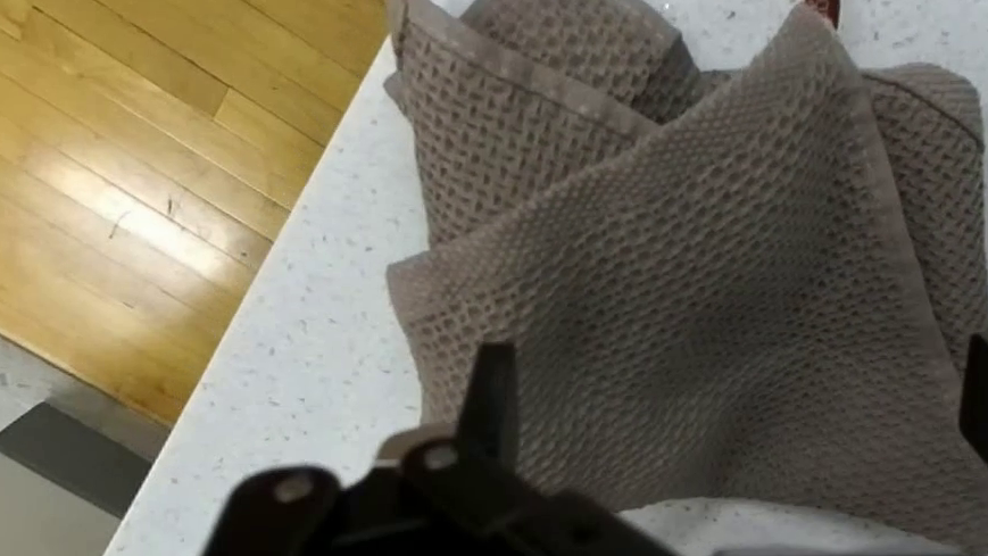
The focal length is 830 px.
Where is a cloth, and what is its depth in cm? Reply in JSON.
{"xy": [706, 227], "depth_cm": 23.7}
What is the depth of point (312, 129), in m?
1.184
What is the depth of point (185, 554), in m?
0.371
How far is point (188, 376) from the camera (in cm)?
136.0
